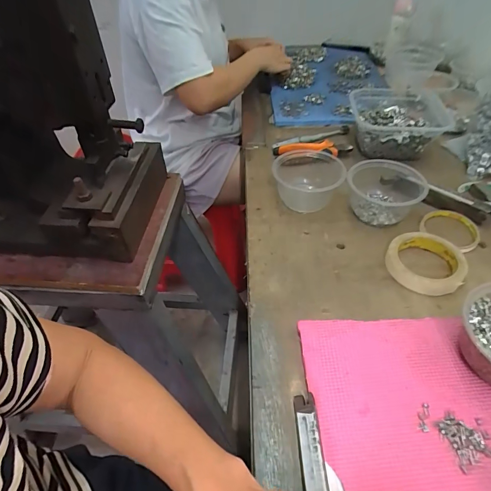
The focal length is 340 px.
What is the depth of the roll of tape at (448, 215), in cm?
53.7
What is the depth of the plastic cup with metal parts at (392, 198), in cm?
55.8
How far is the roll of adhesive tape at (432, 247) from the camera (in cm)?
47.4
